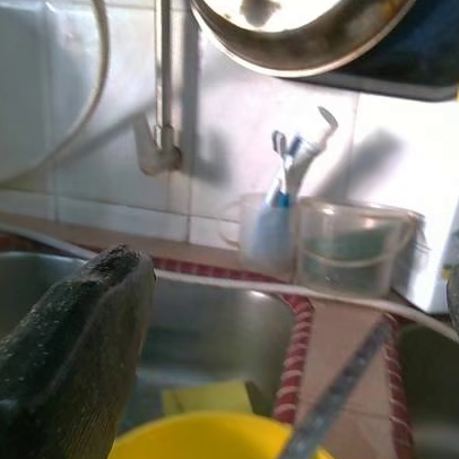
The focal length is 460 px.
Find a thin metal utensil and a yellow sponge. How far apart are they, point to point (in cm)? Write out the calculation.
Thin metal utensil: pixel (309, 435), depth ≈ 19.2 cm
Yellow sponge: pixel (235, 396), depth ≈ 50.3 cm
Gap across the image ≈ 9.9 cm
Depth gap = 50.3 − 19.2 = 31.1 cm
Straight-line distance = √(gap across the image² + depth gap²) = √(9.9² + 31.1²) = 32.6 cm
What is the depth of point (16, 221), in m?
0.601
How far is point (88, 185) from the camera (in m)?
0.597
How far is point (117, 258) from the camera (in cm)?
9.0
